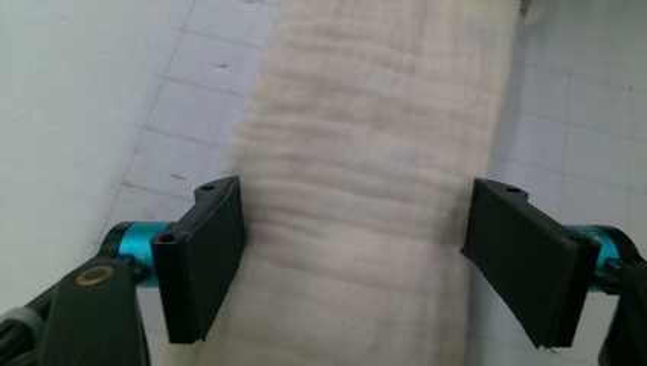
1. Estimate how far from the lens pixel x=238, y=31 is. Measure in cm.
12.1
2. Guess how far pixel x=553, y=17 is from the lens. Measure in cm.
13.2
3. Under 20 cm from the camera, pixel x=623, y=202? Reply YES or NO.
YES
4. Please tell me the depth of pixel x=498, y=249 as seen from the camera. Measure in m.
0.076
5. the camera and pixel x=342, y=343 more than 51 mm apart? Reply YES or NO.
YES
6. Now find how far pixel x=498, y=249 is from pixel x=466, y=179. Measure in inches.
1.0
